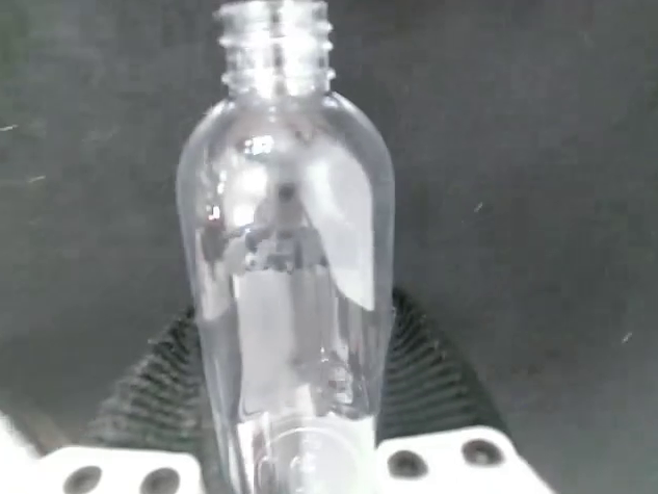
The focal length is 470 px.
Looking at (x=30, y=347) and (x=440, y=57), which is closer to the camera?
(x=440, y=57)

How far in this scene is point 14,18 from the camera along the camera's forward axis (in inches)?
4.06

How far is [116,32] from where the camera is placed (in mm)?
104

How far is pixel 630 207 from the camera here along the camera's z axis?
123 millimetres

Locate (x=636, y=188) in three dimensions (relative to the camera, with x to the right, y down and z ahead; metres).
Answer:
(0.077, -0.015, 0.120)

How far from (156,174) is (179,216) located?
1.2 cm

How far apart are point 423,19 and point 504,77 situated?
0.023 metres

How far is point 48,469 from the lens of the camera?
0.245 feet

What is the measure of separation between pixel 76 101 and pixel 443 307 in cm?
11.0

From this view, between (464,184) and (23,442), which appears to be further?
(23,442)

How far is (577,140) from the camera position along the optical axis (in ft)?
0.377

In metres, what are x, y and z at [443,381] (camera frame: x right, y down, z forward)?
(0.023, 0.027, 0.095)

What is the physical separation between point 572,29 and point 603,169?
35 millimetres

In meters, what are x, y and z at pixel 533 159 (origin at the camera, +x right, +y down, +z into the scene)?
(0.050, -0.021, 0.117)

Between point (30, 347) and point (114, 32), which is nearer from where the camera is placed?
point (114, 32)

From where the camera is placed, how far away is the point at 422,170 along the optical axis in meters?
0.118

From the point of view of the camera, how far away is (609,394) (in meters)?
0.151

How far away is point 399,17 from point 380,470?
0.294 feet

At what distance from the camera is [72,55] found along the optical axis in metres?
0.107

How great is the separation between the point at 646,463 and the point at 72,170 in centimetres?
20.5

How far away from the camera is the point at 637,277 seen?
0.132 meters
